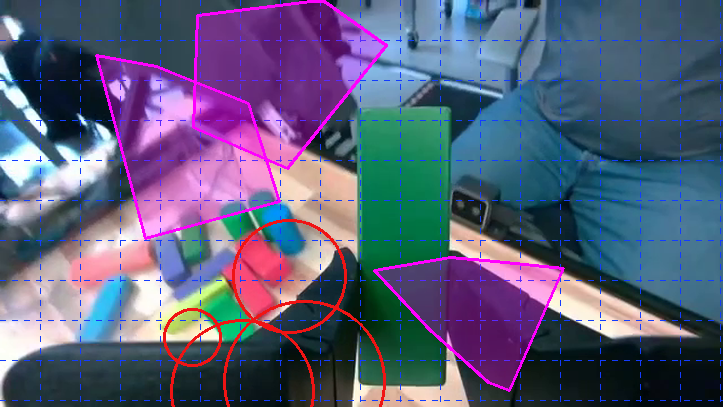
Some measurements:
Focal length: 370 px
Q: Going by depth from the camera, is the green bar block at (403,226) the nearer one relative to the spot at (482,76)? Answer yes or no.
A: yes
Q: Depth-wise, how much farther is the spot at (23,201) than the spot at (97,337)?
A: ~14.3 cm
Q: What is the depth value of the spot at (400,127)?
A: ~9.3 cm
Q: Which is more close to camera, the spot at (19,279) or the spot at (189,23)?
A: the spot at (189,23)
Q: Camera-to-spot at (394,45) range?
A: ~245.7 cm
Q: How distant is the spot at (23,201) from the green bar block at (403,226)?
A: ~63.7 cm
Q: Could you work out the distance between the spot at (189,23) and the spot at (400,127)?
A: ~5.3 cm
